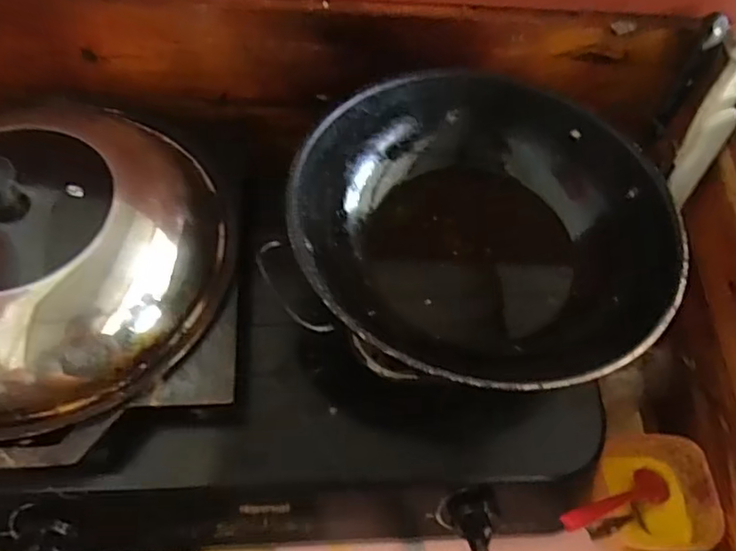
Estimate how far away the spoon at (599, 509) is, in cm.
52.3
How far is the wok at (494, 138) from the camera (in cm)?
52.4
